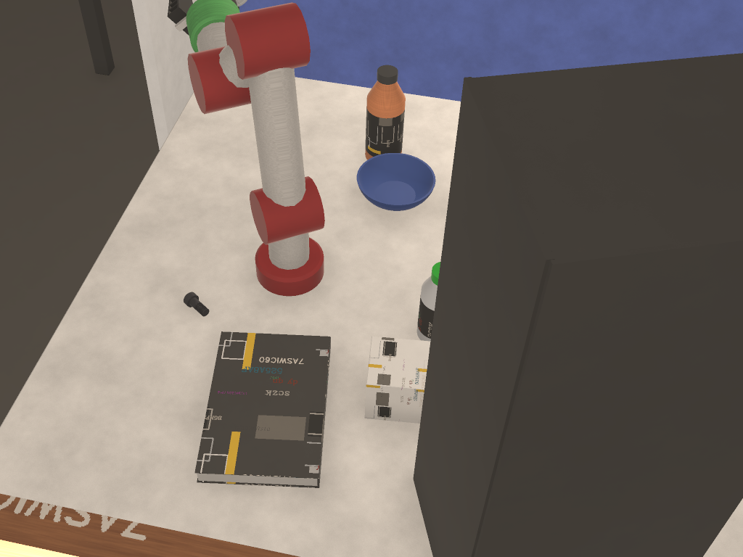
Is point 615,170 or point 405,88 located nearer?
point 615,170

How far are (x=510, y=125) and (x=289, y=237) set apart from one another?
584mm

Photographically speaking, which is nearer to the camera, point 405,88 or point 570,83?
point 570,83

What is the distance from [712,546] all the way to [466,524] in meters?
0.354

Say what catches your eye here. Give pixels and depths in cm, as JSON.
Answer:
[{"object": "bowl", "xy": [395, 181], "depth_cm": 134.4}, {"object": "book", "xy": [265, 411], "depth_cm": 103.8}]

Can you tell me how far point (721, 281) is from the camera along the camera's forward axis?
0.538 m

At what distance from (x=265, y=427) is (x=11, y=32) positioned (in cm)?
256.7

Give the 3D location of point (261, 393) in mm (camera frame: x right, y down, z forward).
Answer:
(-130, 136, 1055)

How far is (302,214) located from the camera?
3.618 feet

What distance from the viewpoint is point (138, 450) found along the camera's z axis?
102.3 centimetres

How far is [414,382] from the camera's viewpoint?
1013 millimetres

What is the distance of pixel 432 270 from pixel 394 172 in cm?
31.9

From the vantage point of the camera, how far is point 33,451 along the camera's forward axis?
1.018 meters

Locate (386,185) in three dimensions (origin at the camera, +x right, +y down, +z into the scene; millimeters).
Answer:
(22, -140, 1337)

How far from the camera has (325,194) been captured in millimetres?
1326

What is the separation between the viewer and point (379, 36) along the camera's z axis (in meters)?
1.671

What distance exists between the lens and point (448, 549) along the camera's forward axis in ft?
2.821

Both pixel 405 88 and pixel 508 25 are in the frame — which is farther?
pixel 405 88
